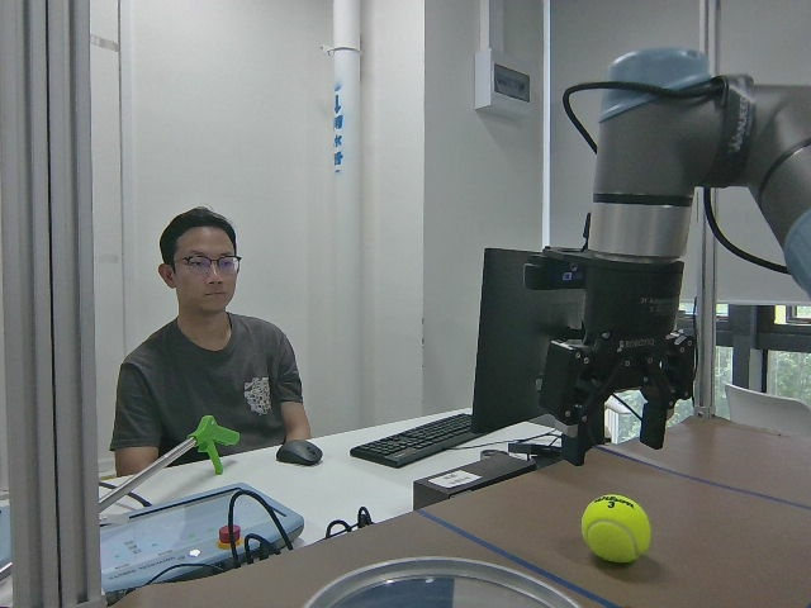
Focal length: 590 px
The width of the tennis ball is 6.8 cm.
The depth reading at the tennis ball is 59.7 cm.
